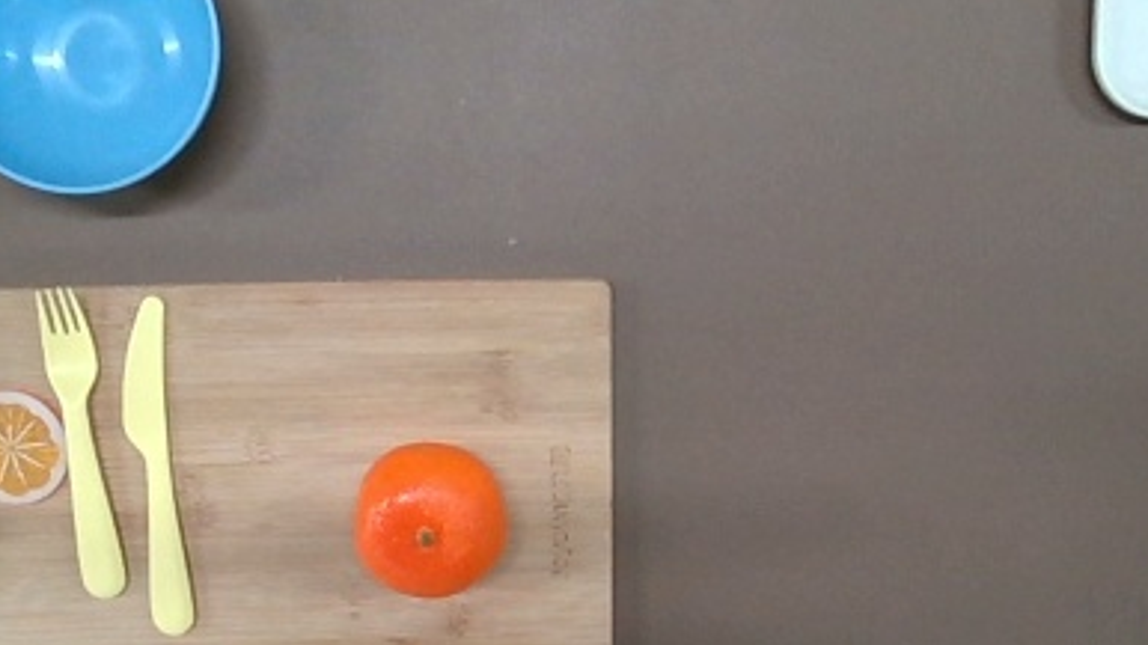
Hey, how wide's the small round bright orange fruit located at x=429, y=530? No need to be exact. Tell me briefly.
=> Close to 72mm.
how far away is the small round bright orange fruit located at x=429, y=530 from the camera in this shot
No need to be exact. Tell me briefly.
=> Somewhere near 535mm.
